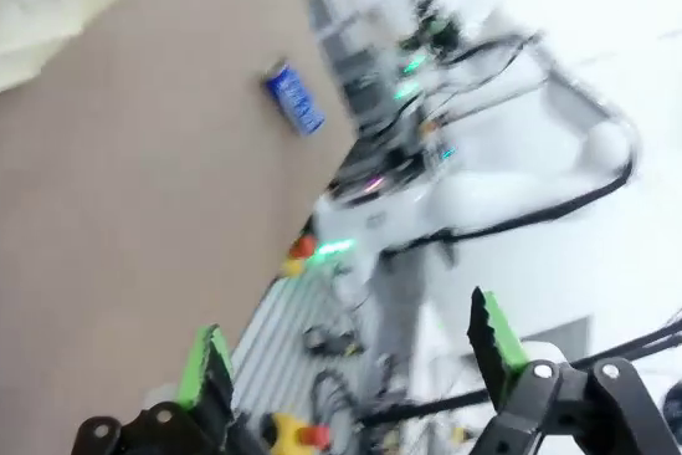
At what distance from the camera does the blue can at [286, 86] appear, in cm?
Approximately 72.0 cm.
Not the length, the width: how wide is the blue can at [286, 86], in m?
I'd say 0.058 m.
